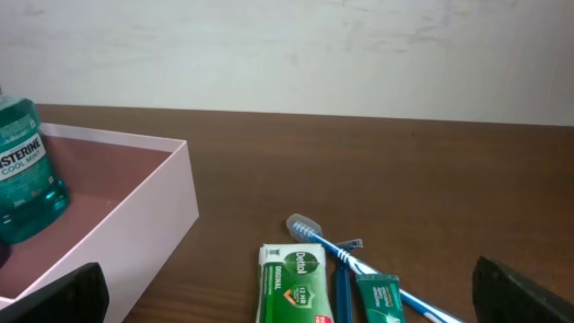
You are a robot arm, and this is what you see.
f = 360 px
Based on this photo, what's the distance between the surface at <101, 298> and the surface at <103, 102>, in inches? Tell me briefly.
The estimated distance from the surface at <103, 102> to the surface at <101, 298> is 26.5 in.
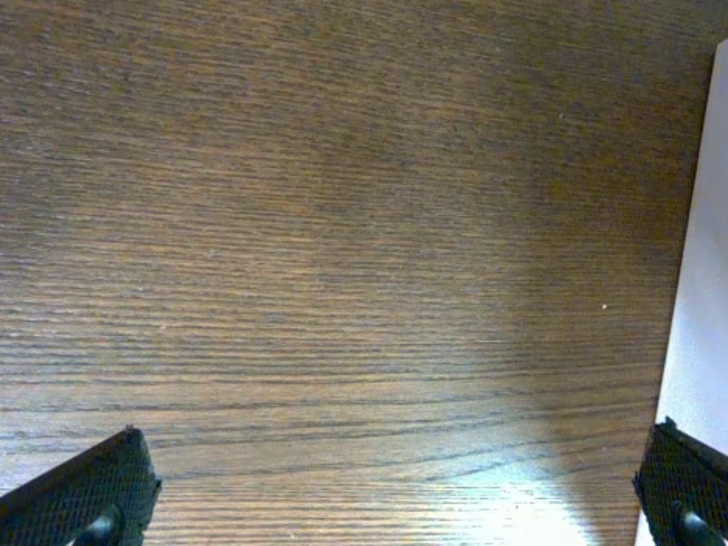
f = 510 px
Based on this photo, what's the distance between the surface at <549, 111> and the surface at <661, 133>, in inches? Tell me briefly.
The estimated distance from the surface at <661, 133> to the surface at <549, 111> is 1.6 in.
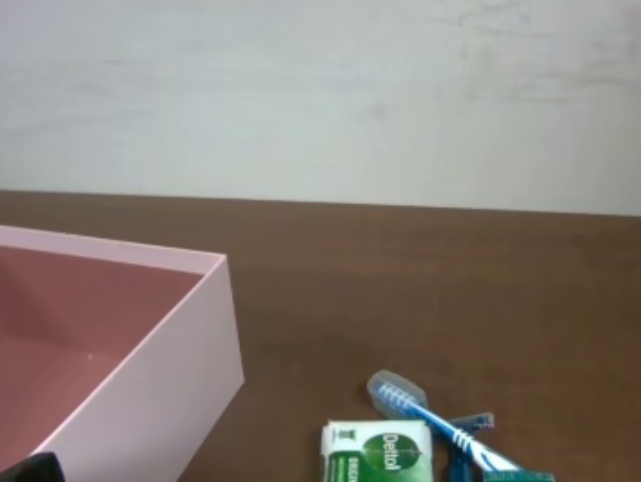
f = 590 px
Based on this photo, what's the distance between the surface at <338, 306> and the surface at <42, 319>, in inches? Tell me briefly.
The estimated distance from the surface at <42, 319> to the surface at <338, 306> is 8.3 in.
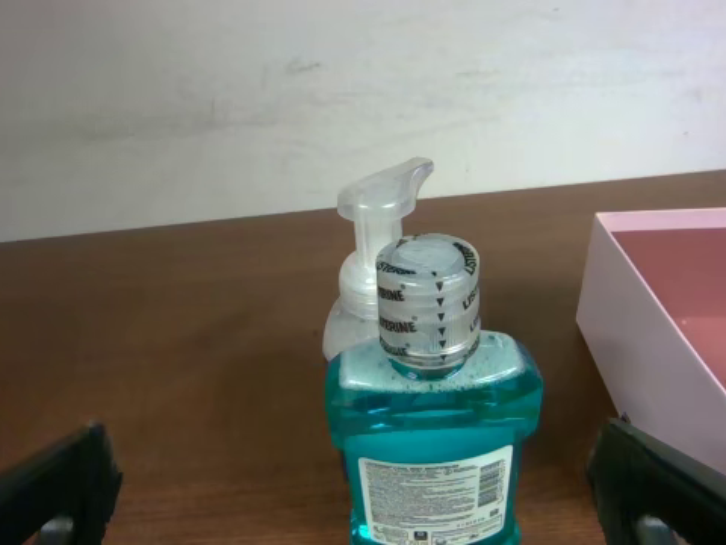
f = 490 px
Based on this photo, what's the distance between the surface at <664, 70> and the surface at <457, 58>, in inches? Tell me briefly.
The estimated distance from the surface at <457, 58> to the surface at <664, 70> is 9.4 in.
